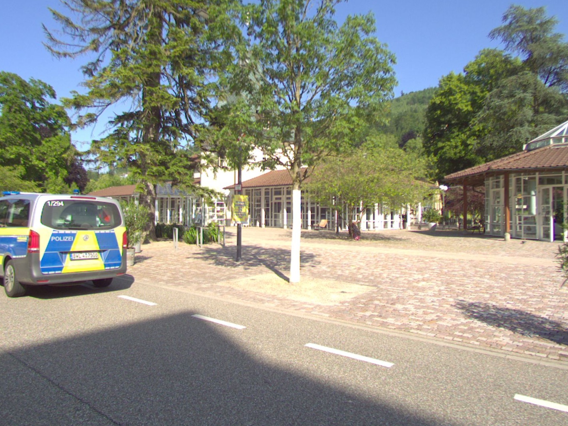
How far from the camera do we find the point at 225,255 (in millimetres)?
13800

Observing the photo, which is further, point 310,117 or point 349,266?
point 349,266

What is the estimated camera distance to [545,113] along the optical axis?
113 ft

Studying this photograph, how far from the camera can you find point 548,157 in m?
19.1

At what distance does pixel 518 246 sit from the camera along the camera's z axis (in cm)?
1737

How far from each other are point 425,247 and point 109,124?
16032mm

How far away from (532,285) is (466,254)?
531 centimetres

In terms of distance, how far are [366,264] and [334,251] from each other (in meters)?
3.58

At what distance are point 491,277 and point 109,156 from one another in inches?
541

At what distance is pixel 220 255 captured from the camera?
1384 centimetres

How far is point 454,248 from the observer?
16.4 m

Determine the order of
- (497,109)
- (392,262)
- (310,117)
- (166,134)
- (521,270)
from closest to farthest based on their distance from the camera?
1. (310,117)
2. (521,270)
3. (392,262)
4. (166,134)
5. (497,109)

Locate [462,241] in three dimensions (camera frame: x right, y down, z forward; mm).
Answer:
(8917, 1348, 20613)

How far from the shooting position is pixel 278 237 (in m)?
22.4

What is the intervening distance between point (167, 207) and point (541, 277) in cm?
3774

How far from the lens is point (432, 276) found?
9.40 m

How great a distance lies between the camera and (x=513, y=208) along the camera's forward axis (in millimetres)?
21016

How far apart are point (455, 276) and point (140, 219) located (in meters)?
7.14

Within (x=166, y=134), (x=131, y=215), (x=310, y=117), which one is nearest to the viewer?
(x=131, y=215)

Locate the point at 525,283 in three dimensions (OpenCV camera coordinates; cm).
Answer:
(491, 139, 850)

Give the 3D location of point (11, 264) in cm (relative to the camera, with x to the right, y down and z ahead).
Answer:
(-484, 88, 675)

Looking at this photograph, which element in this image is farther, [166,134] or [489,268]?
[166,134]

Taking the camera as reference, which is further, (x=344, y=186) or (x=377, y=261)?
(x=344, y=186)
